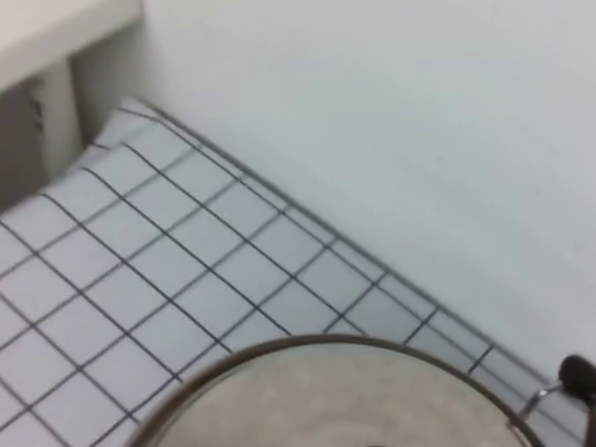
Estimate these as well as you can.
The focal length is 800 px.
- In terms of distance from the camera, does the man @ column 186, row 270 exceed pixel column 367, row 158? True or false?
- There isn't a man in this view.
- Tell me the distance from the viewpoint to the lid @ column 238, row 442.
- Its depth is about 363 mm.
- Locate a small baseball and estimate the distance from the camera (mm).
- This photo doesn't show any small baseball.
